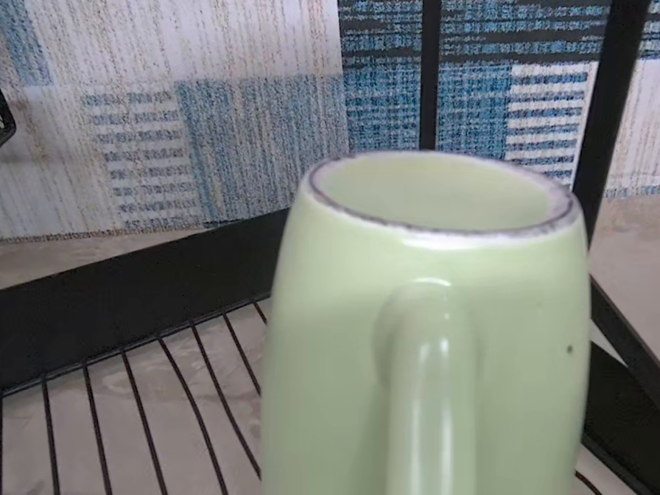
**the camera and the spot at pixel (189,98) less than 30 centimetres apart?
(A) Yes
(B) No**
B

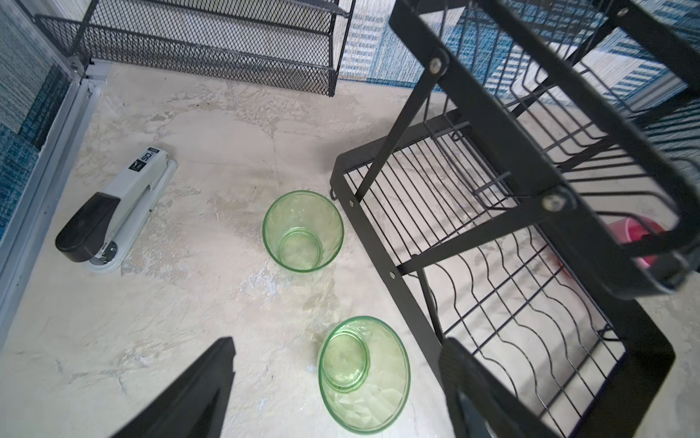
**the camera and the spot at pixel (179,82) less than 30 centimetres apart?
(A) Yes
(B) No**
B

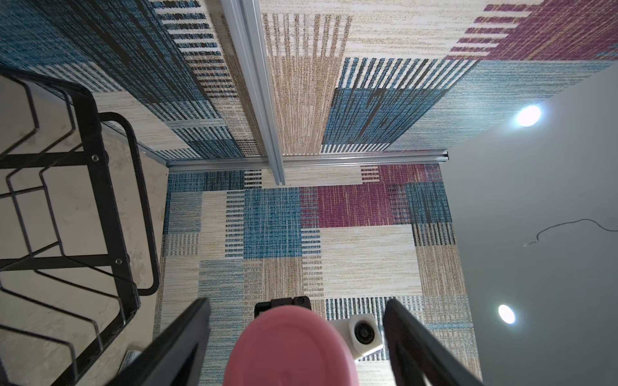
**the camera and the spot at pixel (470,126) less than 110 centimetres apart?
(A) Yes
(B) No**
A

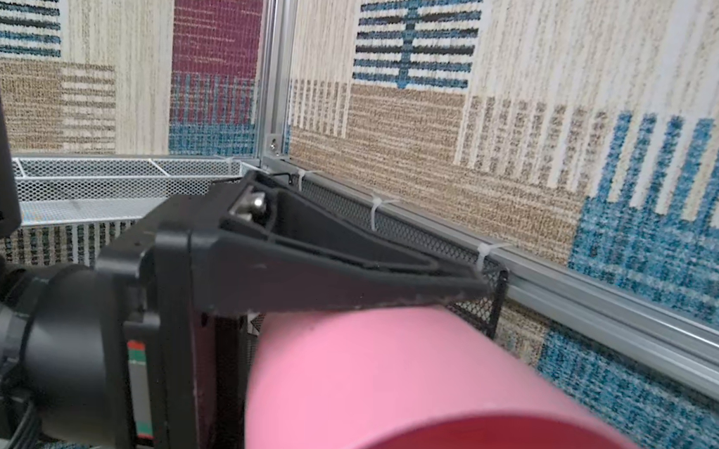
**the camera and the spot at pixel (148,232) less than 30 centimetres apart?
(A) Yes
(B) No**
A

